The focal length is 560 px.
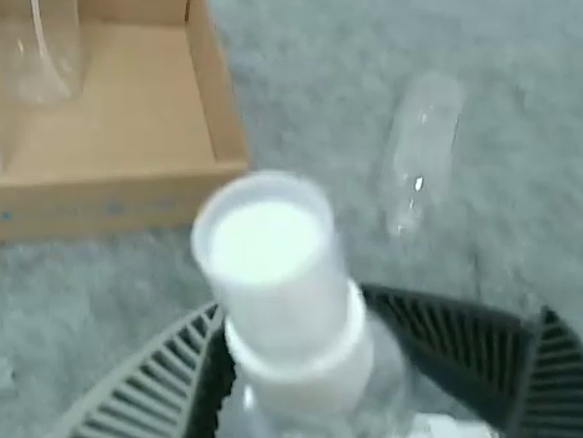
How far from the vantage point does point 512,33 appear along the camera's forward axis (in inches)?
19.46

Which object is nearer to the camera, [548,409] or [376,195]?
[548,409]

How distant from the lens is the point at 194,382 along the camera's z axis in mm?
98

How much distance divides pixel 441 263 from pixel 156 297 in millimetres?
175

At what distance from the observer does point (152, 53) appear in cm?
37.3

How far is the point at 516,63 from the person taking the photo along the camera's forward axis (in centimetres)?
47.4

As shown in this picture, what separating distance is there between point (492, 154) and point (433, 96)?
0.06 m

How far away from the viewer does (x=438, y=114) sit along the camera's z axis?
420 millimetres

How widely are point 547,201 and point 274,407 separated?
0.35 meters

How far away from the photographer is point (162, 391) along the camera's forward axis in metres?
0.10

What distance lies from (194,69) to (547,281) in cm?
27.1

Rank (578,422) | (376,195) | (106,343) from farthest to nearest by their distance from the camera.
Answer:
(376,195) > (106,343) > (578,422)

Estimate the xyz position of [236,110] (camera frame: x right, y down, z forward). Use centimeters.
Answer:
(-3.0, -6.0, 31.4)

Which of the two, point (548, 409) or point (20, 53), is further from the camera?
point (20, 53)

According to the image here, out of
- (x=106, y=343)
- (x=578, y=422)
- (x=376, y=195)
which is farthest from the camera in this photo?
(x=376, y=195)

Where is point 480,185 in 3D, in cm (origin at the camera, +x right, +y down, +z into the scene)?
(13.2, -2.4, 39.5)

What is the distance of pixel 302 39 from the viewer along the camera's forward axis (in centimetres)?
42.2

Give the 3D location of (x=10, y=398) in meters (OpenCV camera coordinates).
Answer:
(-0.125, 0.080, 0.251)

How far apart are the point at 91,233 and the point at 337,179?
6.05 inches

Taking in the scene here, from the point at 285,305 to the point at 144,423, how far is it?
2.9 centimetres

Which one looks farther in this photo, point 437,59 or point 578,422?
point 437,59

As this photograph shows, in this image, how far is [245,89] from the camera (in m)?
0.38

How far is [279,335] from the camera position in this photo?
9.6 centimetres
